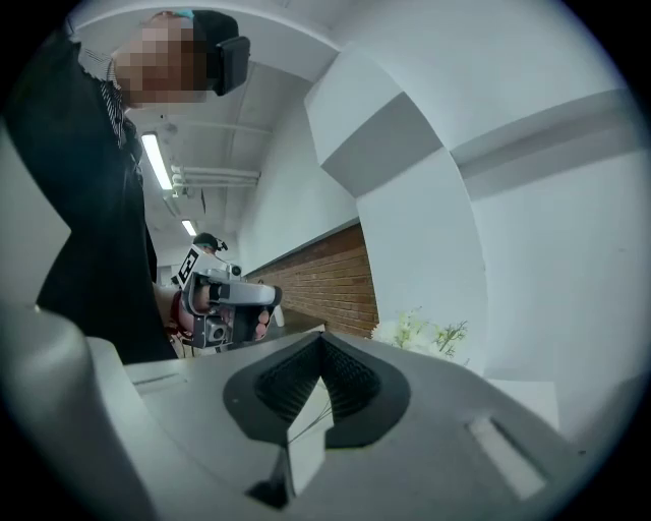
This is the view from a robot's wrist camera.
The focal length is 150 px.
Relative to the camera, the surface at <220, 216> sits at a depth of 352.7 cm.
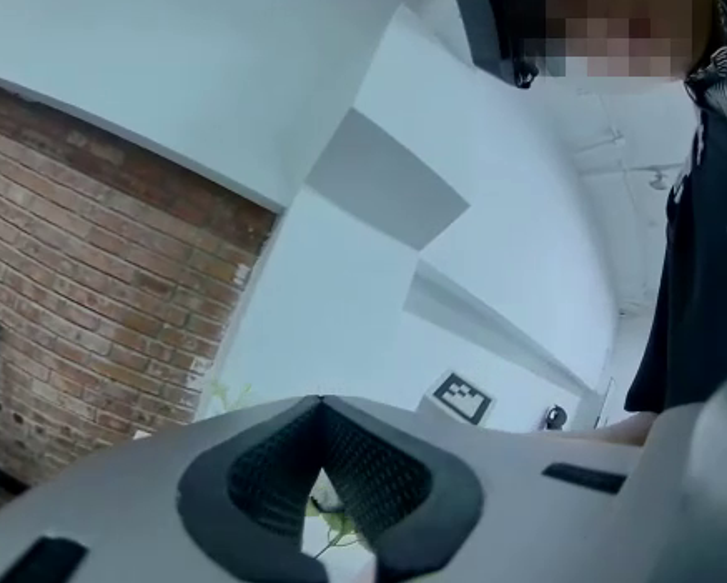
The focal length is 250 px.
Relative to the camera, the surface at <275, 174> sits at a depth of 57.9 cm.
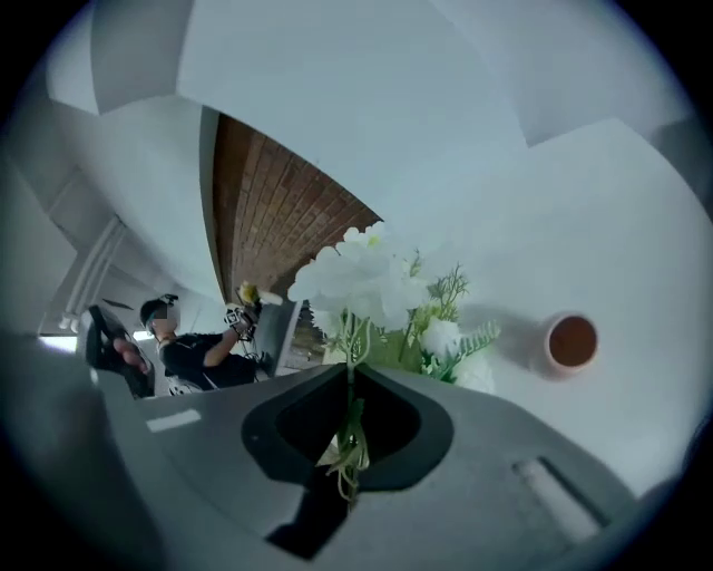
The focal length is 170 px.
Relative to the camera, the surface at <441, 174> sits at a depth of 32.3 cm.
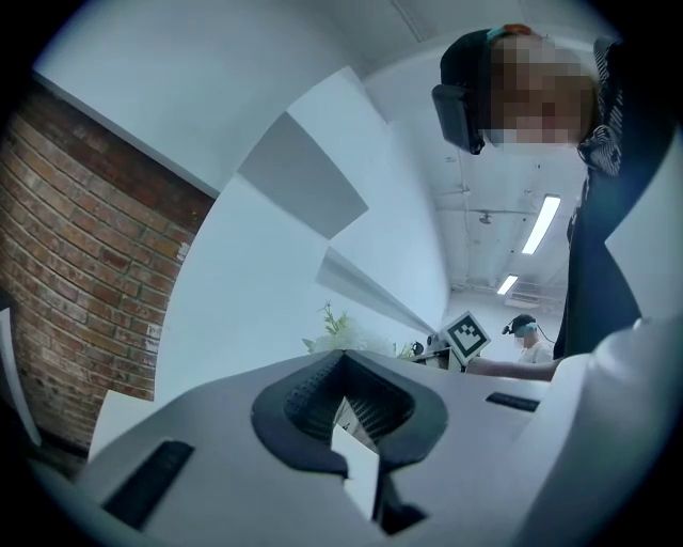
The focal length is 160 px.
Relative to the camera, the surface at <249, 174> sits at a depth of 37.6 cm.
